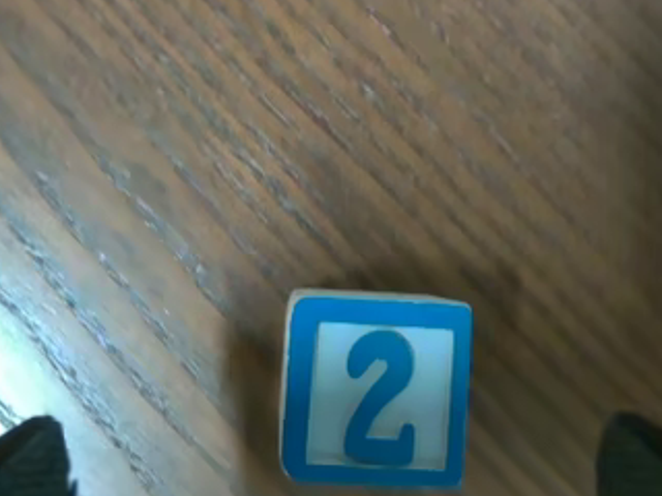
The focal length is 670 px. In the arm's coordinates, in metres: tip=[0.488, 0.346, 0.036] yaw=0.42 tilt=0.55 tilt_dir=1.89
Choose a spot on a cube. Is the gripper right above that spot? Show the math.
Cube: at (377, 346)
Where the gripper would land: (316, 449)
Offset right in the picture ≈ 0.010 m
Offset up in the picture ≈ 0.017 m
Picture right, in the arm's axes = (cos(yaw), sin(yaw)) = (cos(0.42), sin(0.42)) = (0.913, 0.408)
Picture up, in the arm's axes = (-sin(yaw), cos(yaw)) = (-0.408, 0.913)
Move = offset right * picture right + offset up * picture up = 0.010 * (0.913, 0.408) + 0.017 * (-0.408, 0.913) = (0.002, 0.020) m
Goal = tip + move = (0.488, 0.346) + (0.002, 0.020) = (0.490, 0.366) m
Distance to move = sqrt(0.002^2 + 0.020^2) = 0.02010 m
Lined up (within 0.02 m)? 0.02010 >= 0.02, so no
